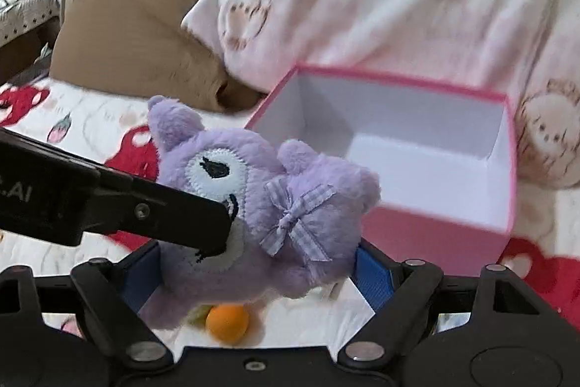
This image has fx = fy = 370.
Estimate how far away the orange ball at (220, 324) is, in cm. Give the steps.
Real size: about 4.3 cm
Opposite edges: (204, 324), (250, 324)
Size in pixels = 250 - 204 = 46 px
Depth = focal length * real size / size in pixels = 370 * 4.3 / 46 = 34.6 cm
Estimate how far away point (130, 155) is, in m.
0.58
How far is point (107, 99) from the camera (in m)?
0.73
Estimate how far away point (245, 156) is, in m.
0.14
